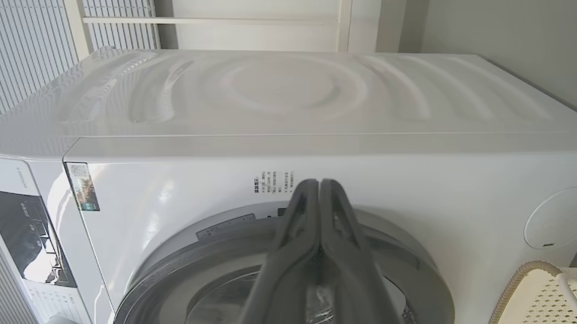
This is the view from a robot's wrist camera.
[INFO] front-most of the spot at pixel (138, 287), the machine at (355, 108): spot at pixel (138, 287)
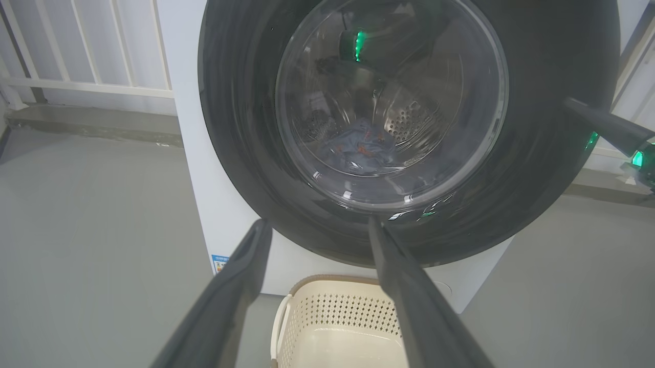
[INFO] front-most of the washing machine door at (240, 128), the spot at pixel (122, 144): washing machine door at (240, 128)
